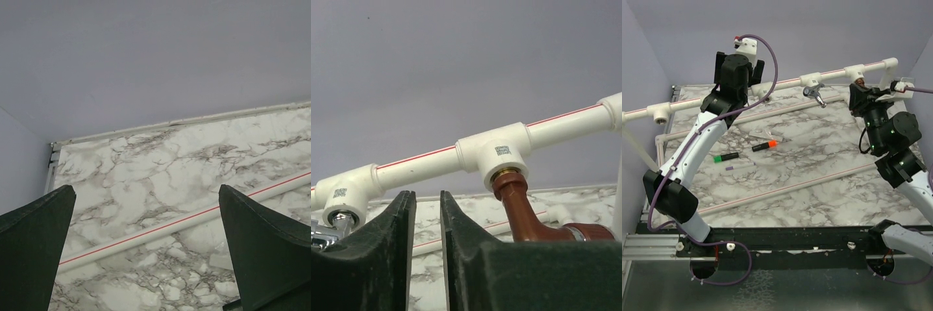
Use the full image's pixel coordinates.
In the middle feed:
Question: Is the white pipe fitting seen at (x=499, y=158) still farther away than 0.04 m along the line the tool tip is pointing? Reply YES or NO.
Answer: YES.

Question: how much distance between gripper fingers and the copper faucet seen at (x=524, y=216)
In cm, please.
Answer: 7.4 cm.

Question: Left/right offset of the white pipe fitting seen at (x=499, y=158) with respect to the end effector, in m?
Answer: 0.056 m to the right.

